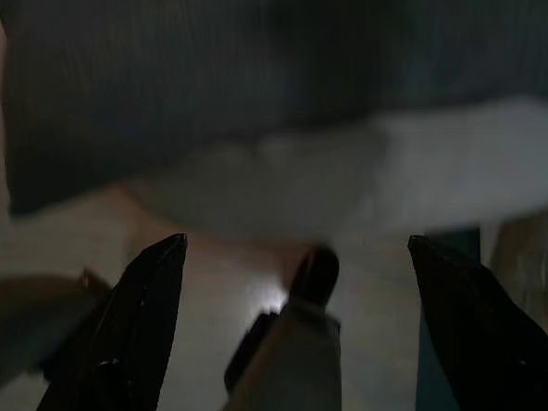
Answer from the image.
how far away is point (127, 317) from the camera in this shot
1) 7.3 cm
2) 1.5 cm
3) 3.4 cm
1)
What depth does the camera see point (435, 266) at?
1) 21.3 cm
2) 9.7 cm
2)
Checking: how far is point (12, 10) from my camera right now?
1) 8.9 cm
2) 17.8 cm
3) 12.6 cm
2)
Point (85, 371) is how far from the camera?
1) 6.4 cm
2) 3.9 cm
1)
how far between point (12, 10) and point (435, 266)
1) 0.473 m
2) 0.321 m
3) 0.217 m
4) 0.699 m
3)
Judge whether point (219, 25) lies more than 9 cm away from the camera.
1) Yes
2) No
1)
